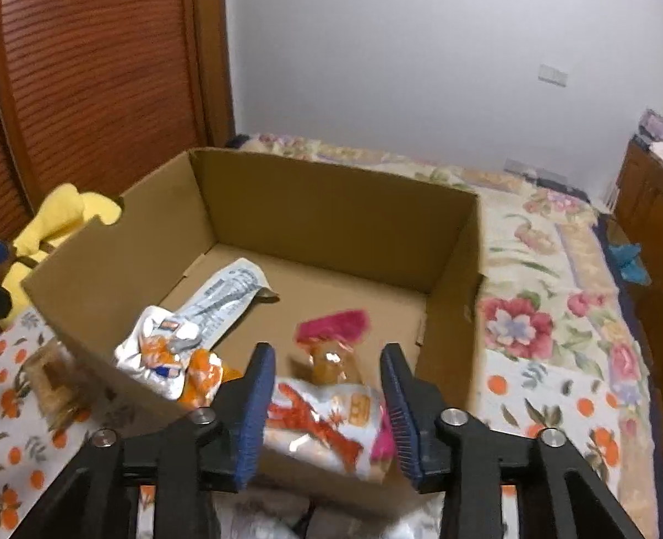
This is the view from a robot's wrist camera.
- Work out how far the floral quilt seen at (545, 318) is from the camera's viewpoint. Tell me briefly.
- Close to 25.8 inches.
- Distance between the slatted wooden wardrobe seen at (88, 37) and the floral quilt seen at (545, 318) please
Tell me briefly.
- About 52.0 inches, straight-line.
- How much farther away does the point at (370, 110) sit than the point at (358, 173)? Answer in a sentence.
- It's 60.6 inches farther away.
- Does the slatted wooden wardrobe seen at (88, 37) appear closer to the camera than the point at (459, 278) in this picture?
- Nope
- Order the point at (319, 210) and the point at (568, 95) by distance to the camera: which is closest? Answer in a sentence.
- That would be the point at (319, 210).
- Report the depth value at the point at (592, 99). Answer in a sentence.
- It's about 50.2 inches away.
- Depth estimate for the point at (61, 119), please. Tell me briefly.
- Somewhere near 22.9 inches.
